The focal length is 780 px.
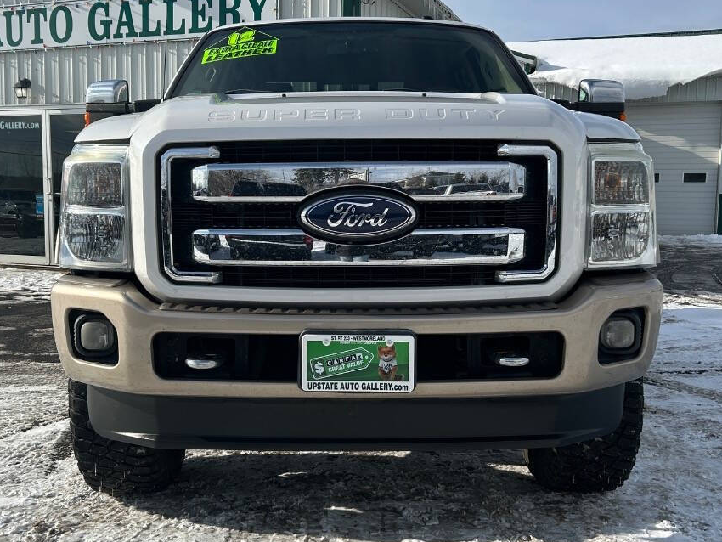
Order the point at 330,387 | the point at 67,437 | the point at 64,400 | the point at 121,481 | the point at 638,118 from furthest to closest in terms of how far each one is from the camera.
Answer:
1. the point at 638,118
2. the point at 64,400
3. the point at 67,437
4. the point at 121,481
5. the point at 330,387

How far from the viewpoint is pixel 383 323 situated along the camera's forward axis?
2.34 metres

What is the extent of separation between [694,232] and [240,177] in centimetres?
1725

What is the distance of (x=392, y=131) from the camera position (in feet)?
7.95

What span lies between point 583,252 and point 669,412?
6.68 feet

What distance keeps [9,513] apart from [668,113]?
17695mm

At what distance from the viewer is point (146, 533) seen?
261 centimetres

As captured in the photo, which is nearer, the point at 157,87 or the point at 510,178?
the point at 510,178

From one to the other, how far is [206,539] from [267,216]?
111 centimetres

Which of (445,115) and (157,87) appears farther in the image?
(157,87)

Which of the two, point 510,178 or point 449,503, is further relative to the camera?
point 449,503

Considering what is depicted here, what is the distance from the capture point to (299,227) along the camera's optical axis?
2.44m

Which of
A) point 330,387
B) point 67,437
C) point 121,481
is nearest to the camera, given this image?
point 330,387

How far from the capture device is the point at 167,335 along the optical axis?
239 centimetres

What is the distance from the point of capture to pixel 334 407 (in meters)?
2.38

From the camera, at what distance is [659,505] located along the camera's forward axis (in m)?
2.93

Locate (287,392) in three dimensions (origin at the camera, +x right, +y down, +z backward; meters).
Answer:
(-0.22, 0.37, -2.36)

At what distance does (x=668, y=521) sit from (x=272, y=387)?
1533mm

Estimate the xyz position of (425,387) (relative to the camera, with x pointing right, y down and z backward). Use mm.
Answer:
(197, 355, -2368)

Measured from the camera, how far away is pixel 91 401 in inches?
101

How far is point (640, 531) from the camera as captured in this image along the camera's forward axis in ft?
8.92

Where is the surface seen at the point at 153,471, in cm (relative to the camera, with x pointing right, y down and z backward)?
(-76, 73, -279)

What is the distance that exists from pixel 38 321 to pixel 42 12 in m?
5.64
